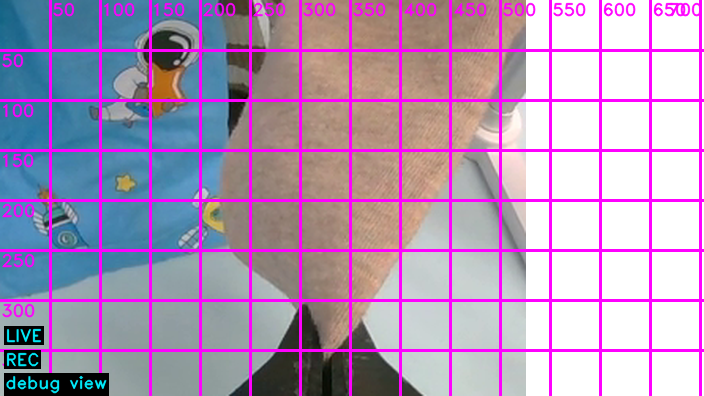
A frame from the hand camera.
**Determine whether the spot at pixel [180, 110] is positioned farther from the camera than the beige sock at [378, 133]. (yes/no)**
yes

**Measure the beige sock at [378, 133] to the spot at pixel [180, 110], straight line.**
26.5 cm

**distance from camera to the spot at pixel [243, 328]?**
42.1 cm

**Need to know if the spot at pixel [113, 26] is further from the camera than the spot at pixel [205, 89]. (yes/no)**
no

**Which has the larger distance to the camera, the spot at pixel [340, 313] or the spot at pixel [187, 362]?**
the spot at pixel [187, 362]

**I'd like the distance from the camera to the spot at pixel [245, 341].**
41.6 cm

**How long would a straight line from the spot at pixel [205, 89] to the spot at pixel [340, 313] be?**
28.2 cm

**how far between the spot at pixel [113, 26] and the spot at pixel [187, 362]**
21.2 cm

